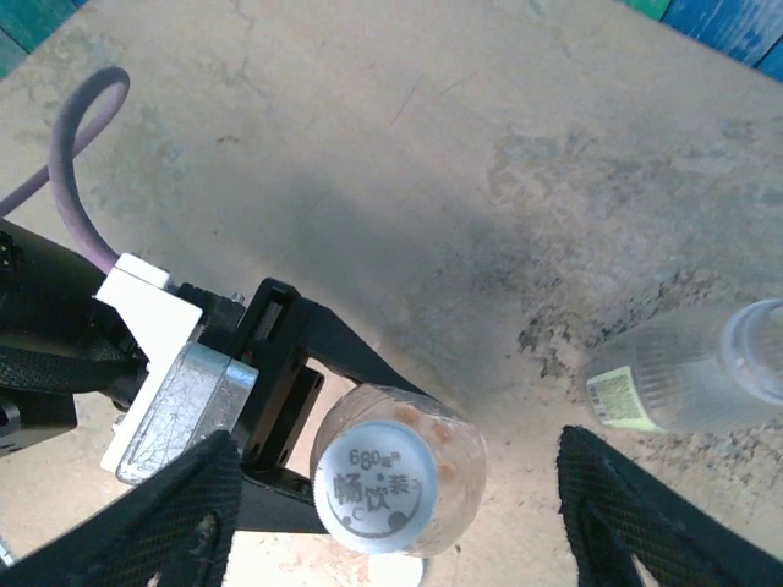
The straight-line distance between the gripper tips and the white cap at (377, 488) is 20 mm.
